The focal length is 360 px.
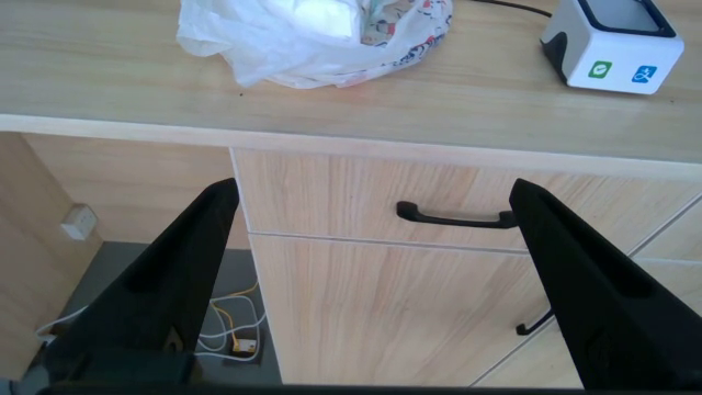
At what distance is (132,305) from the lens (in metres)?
0.075

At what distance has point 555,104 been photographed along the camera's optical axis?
1.162 feet

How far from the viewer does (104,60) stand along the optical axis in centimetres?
34.9

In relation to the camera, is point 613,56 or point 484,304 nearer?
point 613,56

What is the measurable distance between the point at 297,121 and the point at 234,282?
3.298 ft

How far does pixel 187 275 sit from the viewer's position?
9.0 centimetres

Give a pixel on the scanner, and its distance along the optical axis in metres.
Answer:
(614,44), 0.348 metres

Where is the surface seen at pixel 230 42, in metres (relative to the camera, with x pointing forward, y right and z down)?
(0.269, -0.089, -0.121)

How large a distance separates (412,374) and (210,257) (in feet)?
2.562

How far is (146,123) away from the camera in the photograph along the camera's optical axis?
11.27 inches

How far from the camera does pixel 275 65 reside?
0.263m

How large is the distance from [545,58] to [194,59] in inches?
15.33

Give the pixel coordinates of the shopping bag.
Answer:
(318,40)

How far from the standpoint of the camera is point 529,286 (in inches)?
18.83

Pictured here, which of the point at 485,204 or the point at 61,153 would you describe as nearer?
the point at 485,204

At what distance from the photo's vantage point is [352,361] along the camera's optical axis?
0.722 metres

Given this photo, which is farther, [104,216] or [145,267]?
[104,216]

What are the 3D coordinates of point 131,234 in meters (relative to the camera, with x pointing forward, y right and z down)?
(1.224, -0.745, 0.102)

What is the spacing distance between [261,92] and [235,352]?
0.960m
